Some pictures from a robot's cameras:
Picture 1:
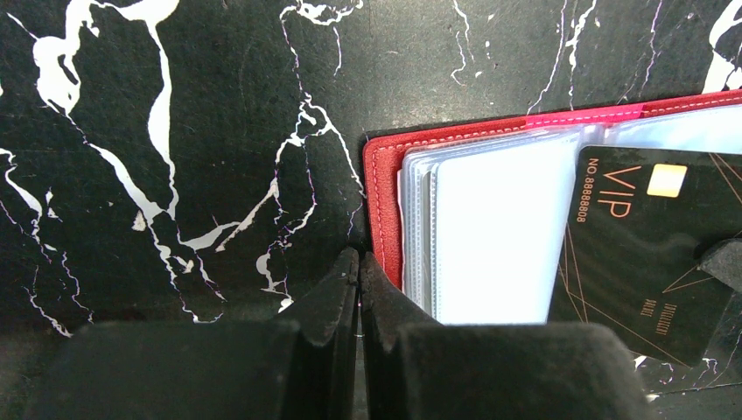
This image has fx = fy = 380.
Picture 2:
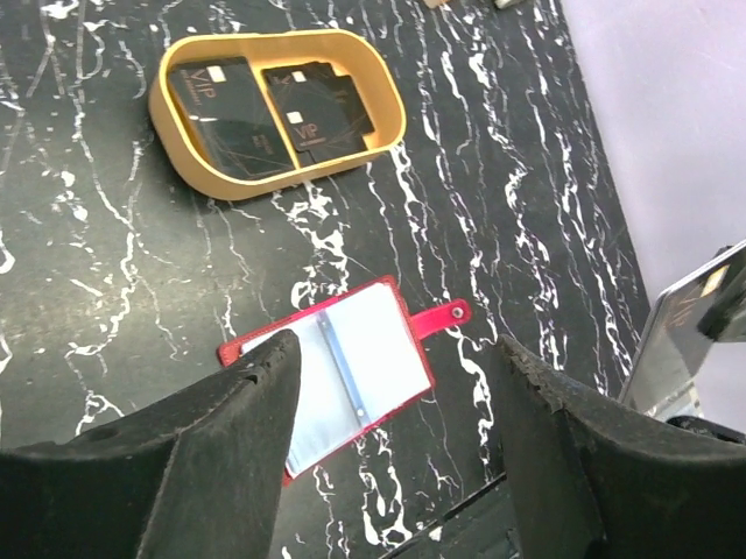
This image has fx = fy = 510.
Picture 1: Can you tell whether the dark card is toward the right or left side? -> right
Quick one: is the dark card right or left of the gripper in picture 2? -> left
